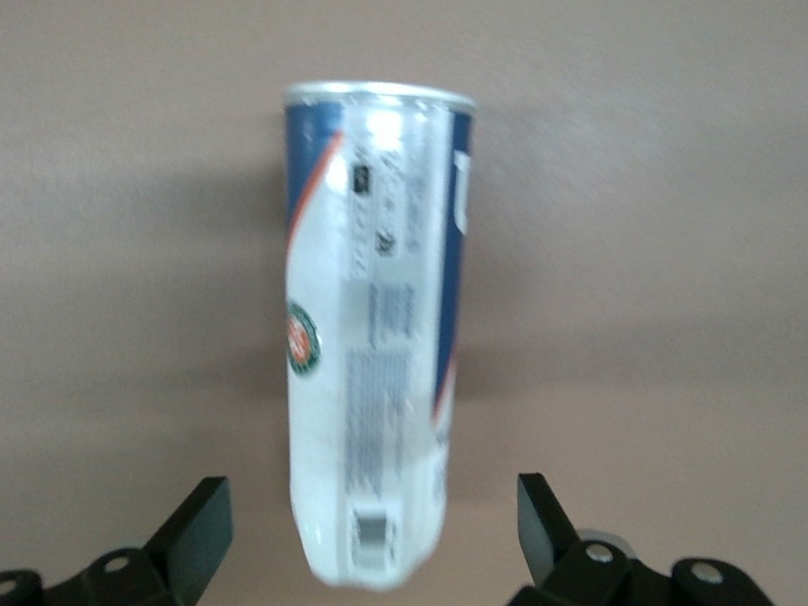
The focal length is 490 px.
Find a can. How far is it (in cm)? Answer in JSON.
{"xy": [376, 150], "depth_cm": 15.9}
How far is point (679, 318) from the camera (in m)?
0.248
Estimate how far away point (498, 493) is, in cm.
28.0
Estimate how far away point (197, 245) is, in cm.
24.9
